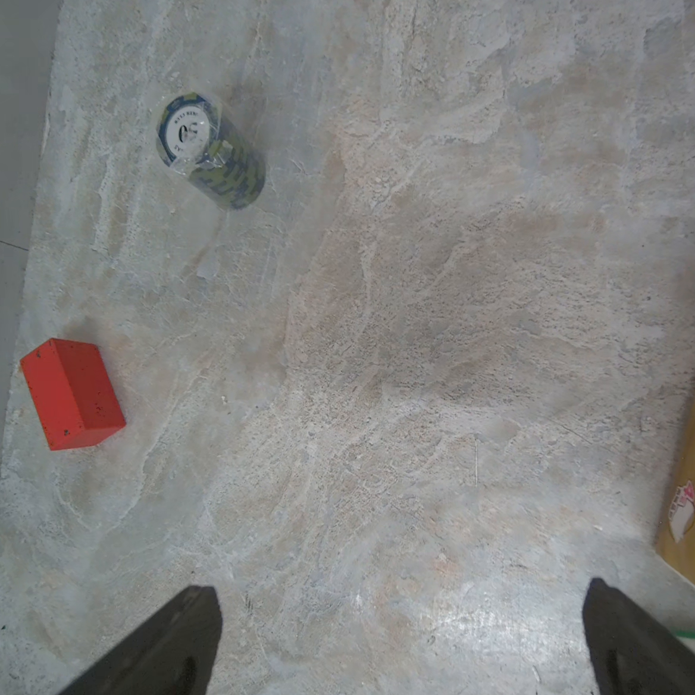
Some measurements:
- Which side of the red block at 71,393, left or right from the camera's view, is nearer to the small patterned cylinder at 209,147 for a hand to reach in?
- right
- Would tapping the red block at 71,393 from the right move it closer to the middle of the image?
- no
